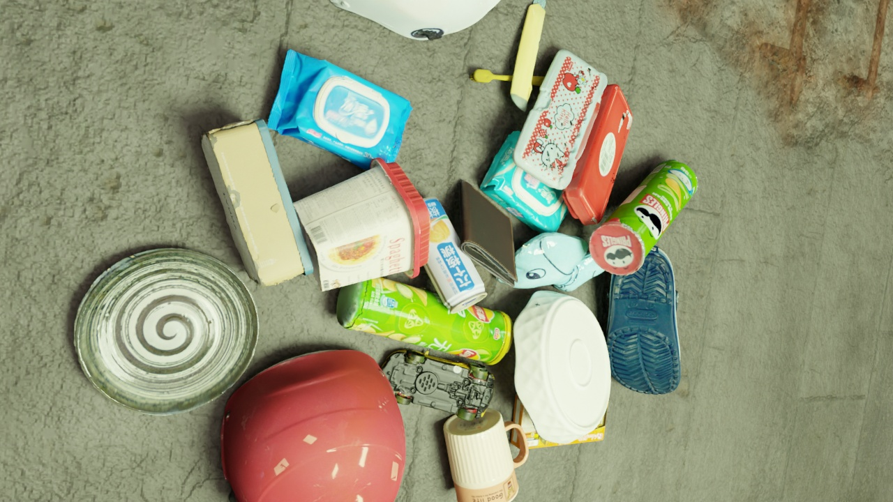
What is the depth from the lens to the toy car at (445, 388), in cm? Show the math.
Opposite edges: (382, 370), (492, 395)
Real size across the line of sight ≈ 14.4 cm
Size in pixels = sqrt((492 - 382)^2 + (395 - 370)^2) = 113 px
Focal length ≈ 640 px
Depth = focal length * real size / size in pixels = 640 * 14.4 / 113 = 81.6 cm
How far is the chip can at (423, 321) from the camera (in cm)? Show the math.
Opposite edges: (338, 296), (511, 341)
Real size across the line of sight ≈ 21.9 cm
Size in pixels = sqrt((511 - 338)^2 + (341 - 296)^2) = 179 px
Depth = focal length * real size / size in pixels = 640 * 21.9 / 179 = 78.3 cm
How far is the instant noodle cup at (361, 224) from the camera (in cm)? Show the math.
Opposite edges: (310, 242), (425, 205)
Real size across the line of sight ≈ 13.3 cm
Size in pixels = sqrt((425 - 310)^2 + (242 - 205)^2) = 121 px
Depth = focal length * real size / size in pixels = 640 * 13.3 / 121 = 70.3 cm
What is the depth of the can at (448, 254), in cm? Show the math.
Opposite edges: (424, 198), (479, 301)
Real size across the line of sight ≈ 13.9 cm
Size in pixels = sqrt((479 - 424)^2 + (301 - 198)^2) = 117 px
Depth = focal length * real size / size in pixels = 640 * 13.9 / 117 = 76.0 cm
